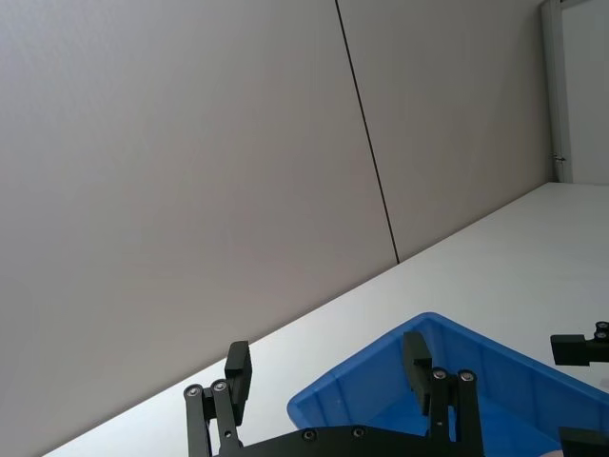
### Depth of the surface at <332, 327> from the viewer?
525 millimetres.

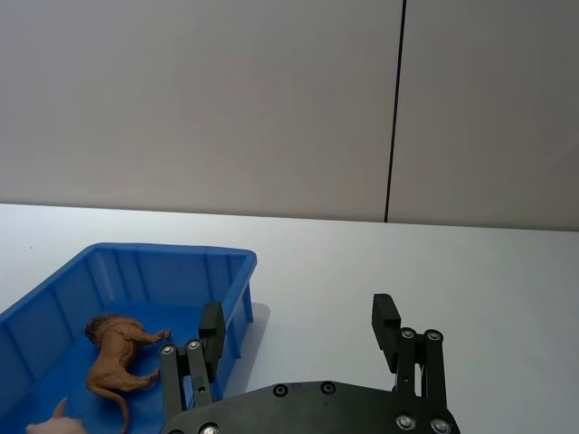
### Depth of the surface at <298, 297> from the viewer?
392 millimetres.

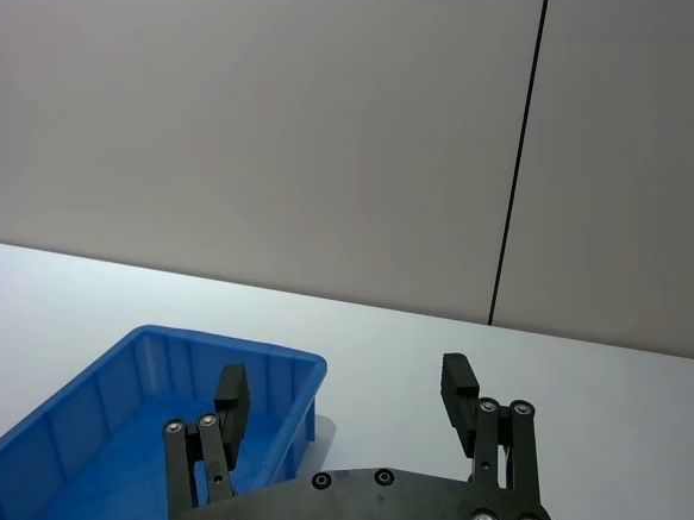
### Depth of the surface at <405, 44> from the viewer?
476 millimetres.

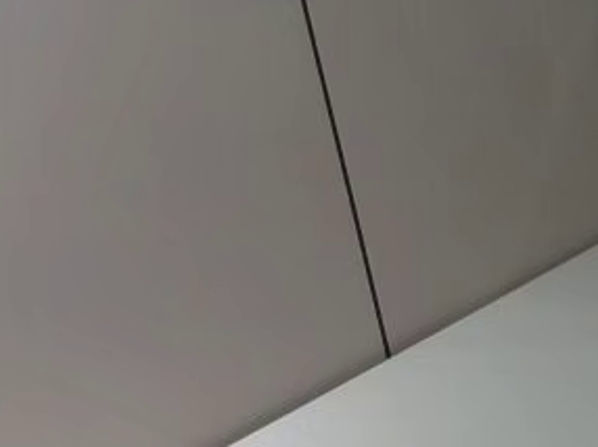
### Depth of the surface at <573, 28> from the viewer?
727 millimetres.

